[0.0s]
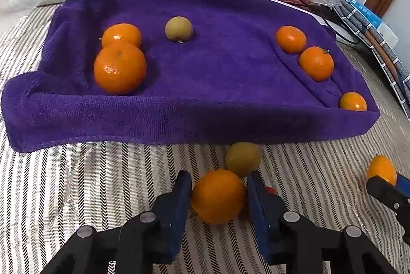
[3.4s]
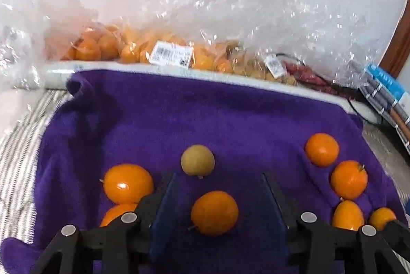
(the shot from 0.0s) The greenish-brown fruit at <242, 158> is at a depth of 5.3 inches.
